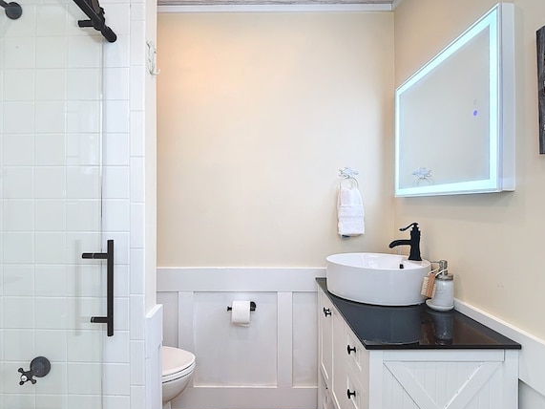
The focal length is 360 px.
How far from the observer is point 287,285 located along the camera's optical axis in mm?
2269

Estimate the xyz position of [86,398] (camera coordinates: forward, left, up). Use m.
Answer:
(1.31, 0.69, -0.71)

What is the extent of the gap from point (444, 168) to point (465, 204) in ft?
0.64

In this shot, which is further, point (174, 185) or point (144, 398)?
point (174, 185)

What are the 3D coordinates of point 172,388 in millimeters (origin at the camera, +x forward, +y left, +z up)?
(1696, 475, -869)

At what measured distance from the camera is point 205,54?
227 cm

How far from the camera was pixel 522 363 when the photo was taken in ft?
3.80

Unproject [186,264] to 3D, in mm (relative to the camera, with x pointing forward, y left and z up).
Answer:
(2268, 543, -376)

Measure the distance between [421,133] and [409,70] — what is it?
1.52 feet

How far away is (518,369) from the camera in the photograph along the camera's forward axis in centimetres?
117

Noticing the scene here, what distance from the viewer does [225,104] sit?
2.27 metres

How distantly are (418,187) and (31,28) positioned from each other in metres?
1.75

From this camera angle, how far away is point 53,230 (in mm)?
1244

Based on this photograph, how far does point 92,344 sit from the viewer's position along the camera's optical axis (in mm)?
1320

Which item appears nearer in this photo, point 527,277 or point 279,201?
point 527,277

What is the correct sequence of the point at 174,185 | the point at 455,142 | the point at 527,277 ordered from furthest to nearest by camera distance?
the point at 174,185 > the point at 455,142 > the point at 527,277

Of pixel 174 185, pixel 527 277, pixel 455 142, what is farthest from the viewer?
pixel 174 185

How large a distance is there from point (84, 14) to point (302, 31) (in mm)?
1413

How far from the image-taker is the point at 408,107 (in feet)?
6.60

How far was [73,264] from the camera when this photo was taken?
1.29 m

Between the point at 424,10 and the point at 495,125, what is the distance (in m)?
0.97

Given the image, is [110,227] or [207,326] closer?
[110,227]

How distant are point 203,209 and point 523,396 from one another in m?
1.74
